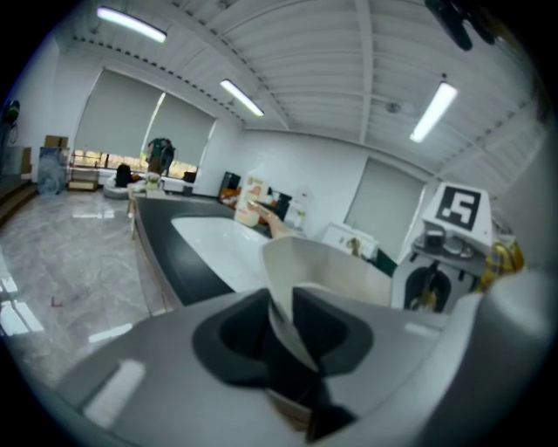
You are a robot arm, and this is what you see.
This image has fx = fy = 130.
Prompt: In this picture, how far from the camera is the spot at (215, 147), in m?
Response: 3.4

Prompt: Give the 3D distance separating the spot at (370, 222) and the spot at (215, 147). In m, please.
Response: 4.6

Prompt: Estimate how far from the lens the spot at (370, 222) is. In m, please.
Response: 2.6

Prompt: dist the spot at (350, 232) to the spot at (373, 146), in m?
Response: 2.0

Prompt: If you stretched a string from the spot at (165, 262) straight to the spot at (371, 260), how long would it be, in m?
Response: 3.1

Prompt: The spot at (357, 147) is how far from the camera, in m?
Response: 2.6

